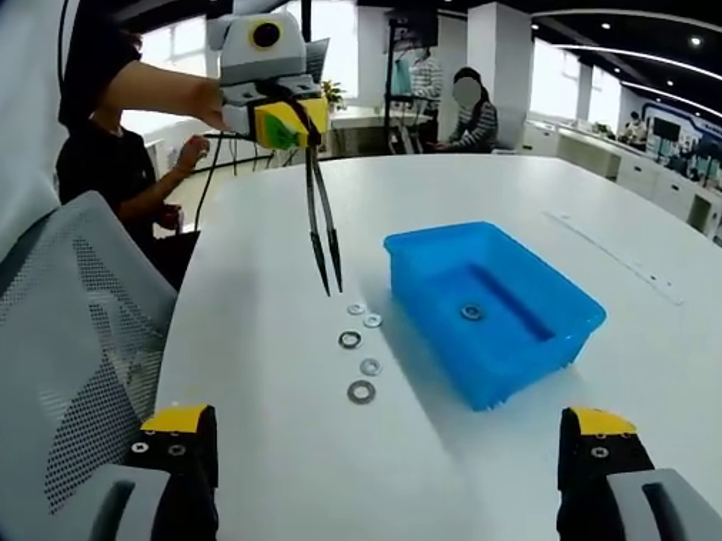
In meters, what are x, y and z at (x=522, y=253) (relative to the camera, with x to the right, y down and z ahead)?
(0.149, -0.017, 0.249)

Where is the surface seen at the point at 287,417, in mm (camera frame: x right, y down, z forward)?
(-51, 96, 179)

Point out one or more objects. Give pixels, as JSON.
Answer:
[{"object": "tweezers", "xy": [314, 244]}]

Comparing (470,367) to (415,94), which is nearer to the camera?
(470,367)

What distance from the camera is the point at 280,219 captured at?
452 millimetres

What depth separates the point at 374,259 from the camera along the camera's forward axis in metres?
0.34

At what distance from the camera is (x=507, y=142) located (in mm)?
2112

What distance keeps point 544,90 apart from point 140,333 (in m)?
5.85

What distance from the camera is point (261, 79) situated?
0.21 meters

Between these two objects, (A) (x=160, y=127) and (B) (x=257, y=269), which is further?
(A) (x=160, y=127)

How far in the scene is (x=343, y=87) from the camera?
3804 millimetres

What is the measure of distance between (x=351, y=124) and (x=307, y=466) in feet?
7.37

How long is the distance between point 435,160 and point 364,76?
3964mm

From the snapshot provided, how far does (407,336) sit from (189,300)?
0.757 ft

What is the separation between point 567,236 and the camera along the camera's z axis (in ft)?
1.26

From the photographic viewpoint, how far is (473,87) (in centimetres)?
179.0

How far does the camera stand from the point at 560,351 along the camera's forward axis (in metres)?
0.15
